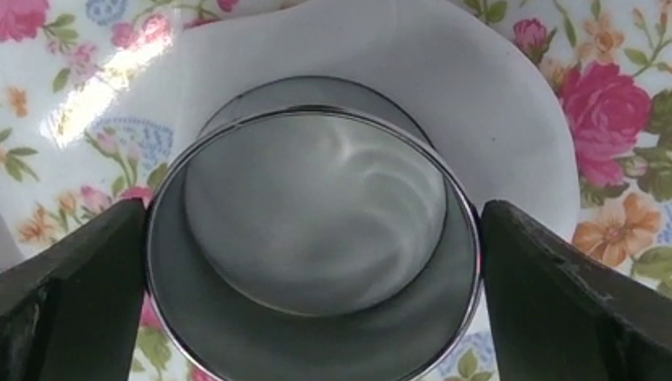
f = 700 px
Prompt: Length of the straight line joining the surface at column 457, row 314 and the surface at column 70, row 191, in centimetres?
Response: The distance is about 9.9 cm.

Prompt: What's the depth of the surface at column 488, row 244 in this frame, in centimetres?
Response: It's 14.5 cm away.

Prompt: What distance is the surface at column 457, row 314 from the camera at, in centimetres?
Response: Somewhere near 15.3 cm.

